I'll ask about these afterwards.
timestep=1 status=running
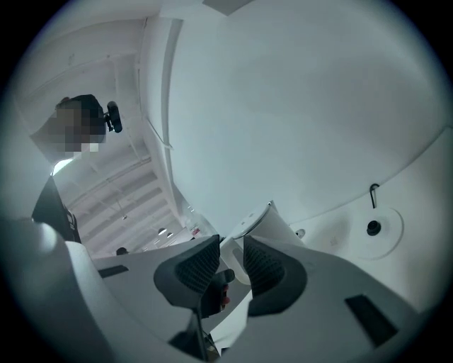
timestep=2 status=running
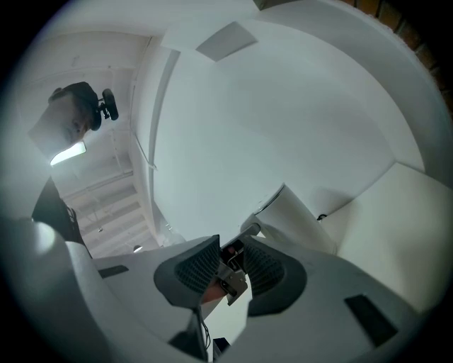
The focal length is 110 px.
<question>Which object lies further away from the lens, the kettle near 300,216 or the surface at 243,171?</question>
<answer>the surface at 243,171</answer>
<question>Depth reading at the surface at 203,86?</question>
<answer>roughly 0.440 m</answer>
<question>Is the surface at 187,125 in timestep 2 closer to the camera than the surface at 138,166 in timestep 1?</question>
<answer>yep</answer>
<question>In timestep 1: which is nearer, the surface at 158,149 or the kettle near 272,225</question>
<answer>the kettle near 272,225</answer>
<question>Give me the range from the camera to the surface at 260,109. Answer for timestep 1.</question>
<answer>roughly 0.336 m</answer>
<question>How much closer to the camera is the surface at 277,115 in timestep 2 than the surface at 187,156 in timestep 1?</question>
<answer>0.593 m</answer>
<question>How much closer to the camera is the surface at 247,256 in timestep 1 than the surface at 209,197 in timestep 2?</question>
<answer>0.600 m</answer>
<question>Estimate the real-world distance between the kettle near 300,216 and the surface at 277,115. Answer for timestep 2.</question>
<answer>roughly 0.332 m</answer>
